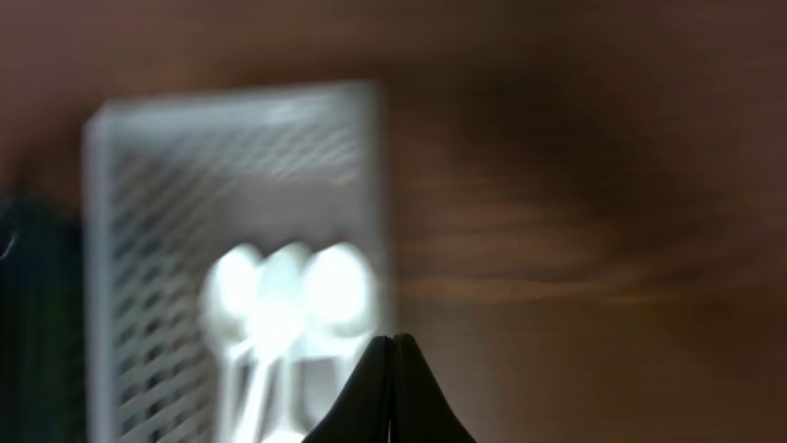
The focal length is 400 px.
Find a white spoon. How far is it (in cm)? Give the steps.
Position in the image: (234, 275)
Endpoints: (206, 340), (250, 346)
Span in the image = sqrt((250 - 206)^2 + (346 - 340)^2) = 44 px
Physical span: about 2.9 cm
Depth = focal length * physical span / span in the image = 400 * 2.9 / 44 = 26.4 cm
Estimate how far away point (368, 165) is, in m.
0.262
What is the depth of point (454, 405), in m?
0.249
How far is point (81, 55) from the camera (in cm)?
27.7
